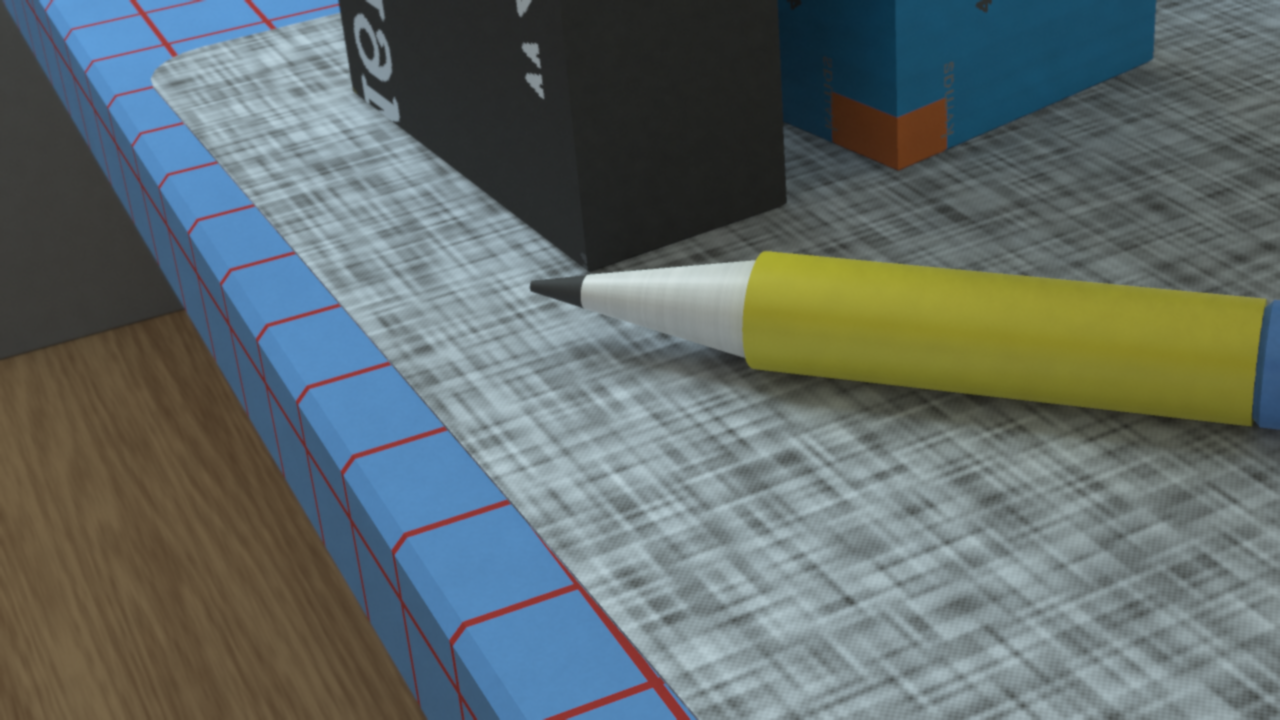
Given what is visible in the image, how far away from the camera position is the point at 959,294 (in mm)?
273

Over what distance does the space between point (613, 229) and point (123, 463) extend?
4.924ft

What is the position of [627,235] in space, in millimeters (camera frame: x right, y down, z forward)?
(-2, -19, 321)

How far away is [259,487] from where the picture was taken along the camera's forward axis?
1.701 meters

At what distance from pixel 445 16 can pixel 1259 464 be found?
152 mm

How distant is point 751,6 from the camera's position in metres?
0.315

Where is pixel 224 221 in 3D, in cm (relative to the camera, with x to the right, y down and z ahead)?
(-7.1, -2.4, 34.8)

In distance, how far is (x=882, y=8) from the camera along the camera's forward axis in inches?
12.99

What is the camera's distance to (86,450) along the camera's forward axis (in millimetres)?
1773

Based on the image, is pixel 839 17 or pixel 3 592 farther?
pixel 3 592

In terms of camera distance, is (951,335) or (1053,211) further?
(1053,211)

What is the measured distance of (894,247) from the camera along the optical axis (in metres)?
0.320

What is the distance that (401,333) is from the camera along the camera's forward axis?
0.309m

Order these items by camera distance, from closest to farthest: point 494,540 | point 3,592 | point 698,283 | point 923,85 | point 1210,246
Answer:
point 494,540 < point 698,283 < point 1210,246 < point 923,85 < point 3,592

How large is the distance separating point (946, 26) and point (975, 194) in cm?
2.8

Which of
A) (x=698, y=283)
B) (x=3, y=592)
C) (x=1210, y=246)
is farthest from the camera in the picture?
(x=3, y=592)

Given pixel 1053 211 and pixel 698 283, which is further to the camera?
pixel 1053 211

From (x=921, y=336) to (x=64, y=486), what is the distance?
1.548m

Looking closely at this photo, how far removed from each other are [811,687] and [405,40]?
16.8 cm

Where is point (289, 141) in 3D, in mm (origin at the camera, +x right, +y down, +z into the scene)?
(-64, -40, 374)

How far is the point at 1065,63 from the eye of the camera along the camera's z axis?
35.8 centimetres

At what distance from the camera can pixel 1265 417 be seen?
10.30 inches

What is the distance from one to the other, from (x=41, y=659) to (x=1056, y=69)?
4.279 feet
